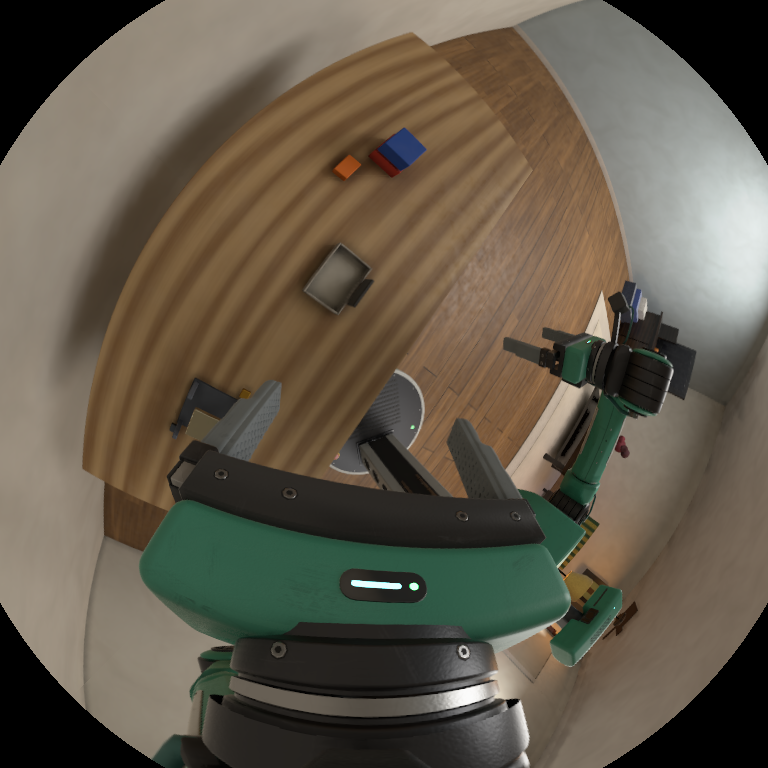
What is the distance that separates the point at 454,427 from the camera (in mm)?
164

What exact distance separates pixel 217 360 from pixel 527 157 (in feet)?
7.977

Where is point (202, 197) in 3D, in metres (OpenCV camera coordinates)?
(-0.267, -0.274, 0.258)

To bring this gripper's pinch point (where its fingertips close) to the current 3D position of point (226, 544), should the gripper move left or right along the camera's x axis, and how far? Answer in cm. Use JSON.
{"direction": "left", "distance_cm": 2.4}

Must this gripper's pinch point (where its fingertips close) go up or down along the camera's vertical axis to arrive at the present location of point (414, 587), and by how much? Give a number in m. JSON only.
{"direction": "down", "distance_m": 0.025}

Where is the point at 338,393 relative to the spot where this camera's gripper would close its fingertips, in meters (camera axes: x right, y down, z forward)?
(-0.073, -0.002, 0.319)

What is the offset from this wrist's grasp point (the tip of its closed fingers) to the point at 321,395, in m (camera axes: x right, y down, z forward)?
(-0.102, 0.002, 0.305)

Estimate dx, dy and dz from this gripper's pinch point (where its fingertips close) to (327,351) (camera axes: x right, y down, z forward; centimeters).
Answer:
(-8.6, -7.4, 28.1)

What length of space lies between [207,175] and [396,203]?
0.320 m

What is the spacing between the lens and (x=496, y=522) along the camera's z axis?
0.070m

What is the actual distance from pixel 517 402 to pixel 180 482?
2.523 meters

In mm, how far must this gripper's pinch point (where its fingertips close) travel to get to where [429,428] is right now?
1692

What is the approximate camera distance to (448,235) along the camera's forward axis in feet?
1.513

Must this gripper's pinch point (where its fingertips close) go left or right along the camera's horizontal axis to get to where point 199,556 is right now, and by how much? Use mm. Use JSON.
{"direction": "left", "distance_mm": 29}

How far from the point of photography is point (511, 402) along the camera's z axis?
217.7 centimetres

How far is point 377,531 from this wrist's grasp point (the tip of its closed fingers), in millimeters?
105

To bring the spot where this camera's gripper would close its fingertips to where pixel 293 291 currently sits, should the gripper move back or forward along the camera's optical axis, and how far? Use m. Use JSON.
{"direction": "forward", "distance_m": 0.218}

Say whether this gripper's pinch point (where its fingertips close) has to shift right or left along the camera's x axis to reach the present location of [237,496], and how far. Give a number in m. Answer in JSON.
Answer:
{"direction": "left", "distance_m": 0.028}

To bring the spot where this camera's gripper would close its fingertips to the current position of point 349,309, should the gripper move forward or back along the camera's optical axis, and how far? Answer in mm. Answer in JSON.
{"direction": "forward", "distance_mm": 271}

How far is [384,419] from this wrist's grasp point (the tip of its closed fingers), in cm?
108.8
